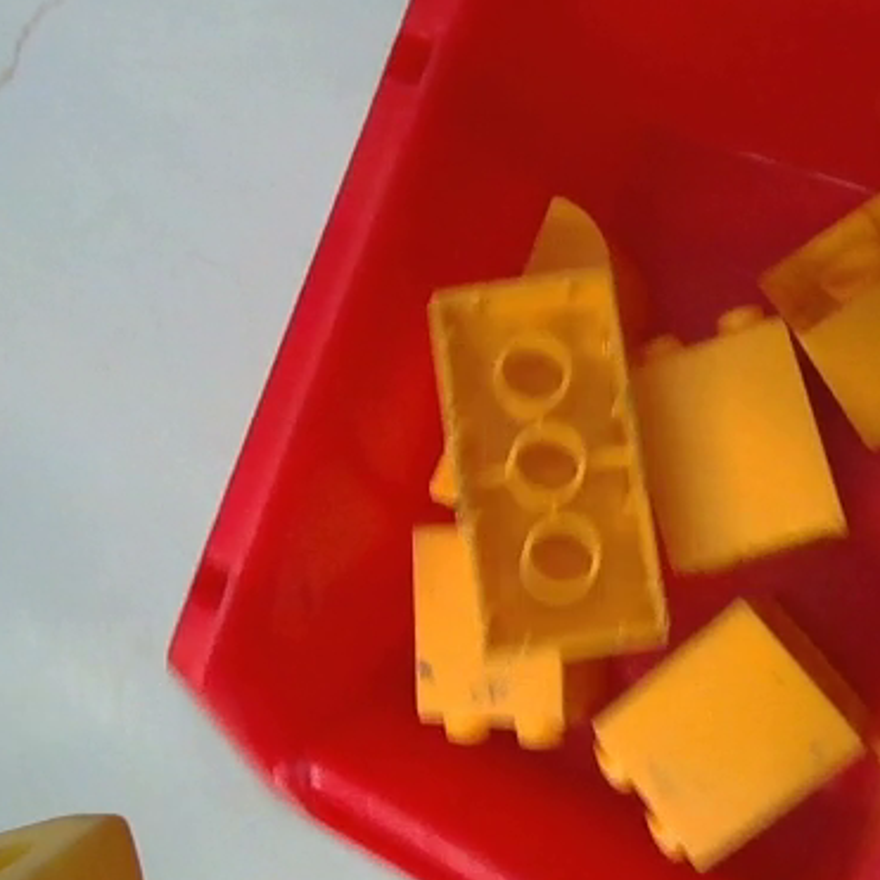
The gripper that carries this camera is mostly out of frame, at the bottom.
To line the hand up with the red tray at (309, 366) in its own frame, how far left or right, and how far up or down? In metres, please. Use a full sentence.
The sideways and vertical offset from the gripper's axis to the red tray at (309, 366) is 0.038 m to the left and 0.029 m up.
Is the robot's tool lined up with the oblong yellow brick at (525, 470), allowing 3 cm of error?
Yes
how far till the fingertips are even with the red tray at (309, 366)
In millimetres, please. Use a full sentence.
The red tray at (309, 366) lies ahead of the gripper tips, along the gripper axis, by 74 mm.
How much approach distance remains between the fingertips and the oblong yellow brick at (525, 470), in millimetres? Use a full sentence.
Looking down the gripper's axis, the fingertips are behind the oblong yellow brick at (525, 470) by 78 mm.
